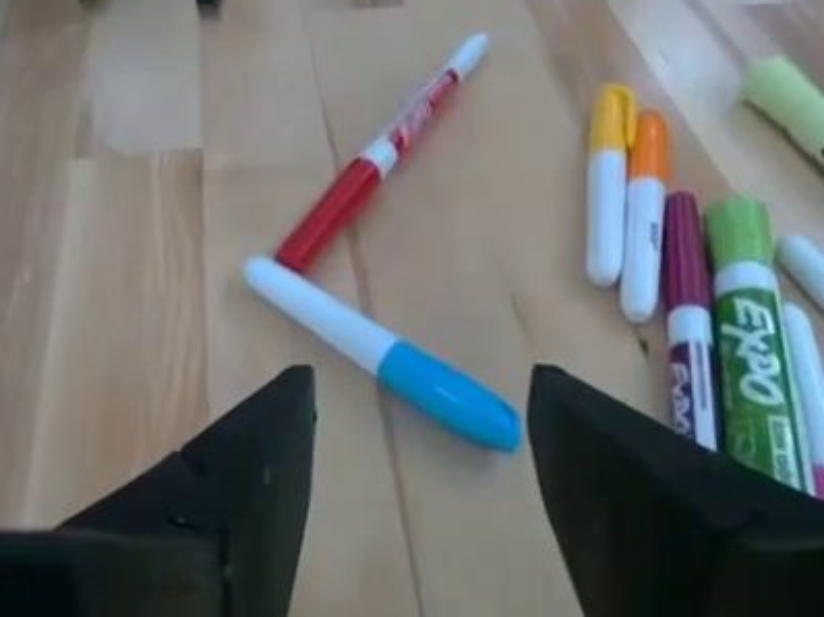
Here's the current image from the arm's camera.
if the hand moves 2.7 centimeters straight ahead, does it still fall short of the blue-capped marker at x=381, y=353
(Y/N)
Y.

